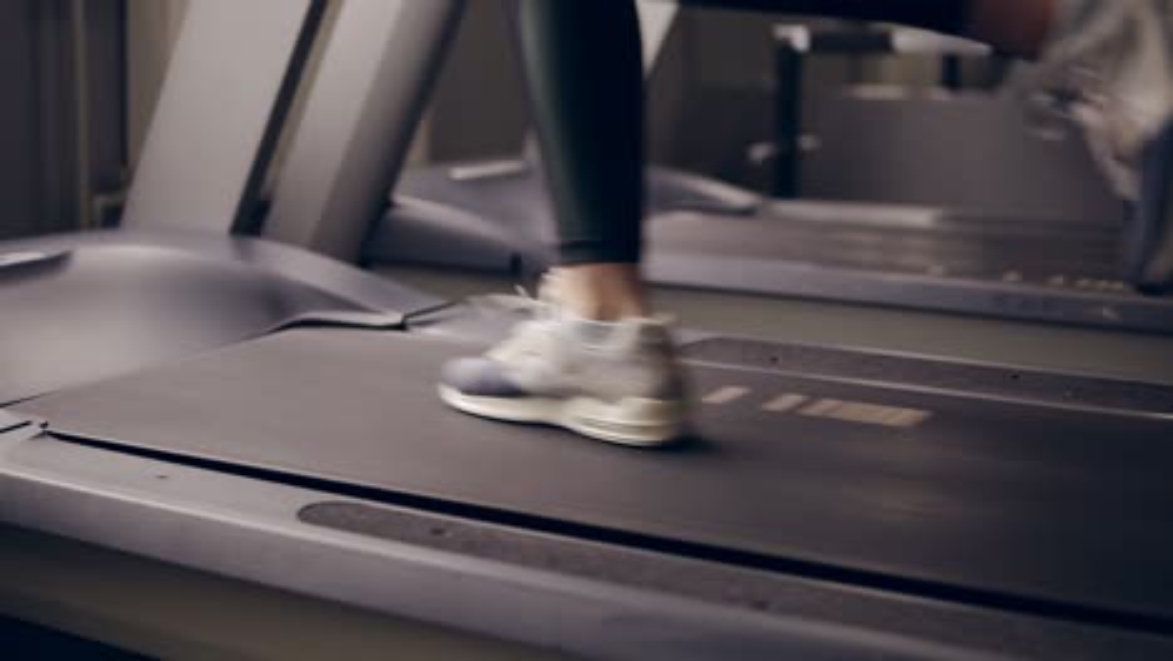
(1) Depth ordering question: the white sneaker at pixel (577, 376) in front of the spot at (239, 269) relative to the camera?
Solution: yep
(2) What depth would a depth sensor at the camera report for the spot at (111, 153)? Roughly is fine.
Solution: The estimated depth of the spot at (111, 153) from the camera is 3.4 metres.
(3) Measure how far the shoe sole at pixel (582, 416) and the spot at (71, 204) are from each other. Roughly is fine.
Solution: The direct distance between the shoe sole at pixel (582, 416) and the spot at (71, 204) works out to 1.3 metres.
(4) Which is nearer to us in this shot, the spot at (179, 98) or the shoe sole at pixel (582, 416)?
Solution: The nearer to the camera, of the spot at (179, 98) and the shoe sole at pixel (582, 416), is the shoe sole at pixel (582, 416).
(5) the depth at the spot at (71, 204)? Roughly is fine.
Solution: Measured from the camera, the spot at (71, 204) is 3.3 metres away.
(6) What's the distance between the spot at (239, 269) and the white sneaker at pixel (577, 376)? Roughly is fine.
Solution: The straight-line distance between the spot at (239, 269) and the white sneaker at pixel (577, 376) is 0.8 metres.
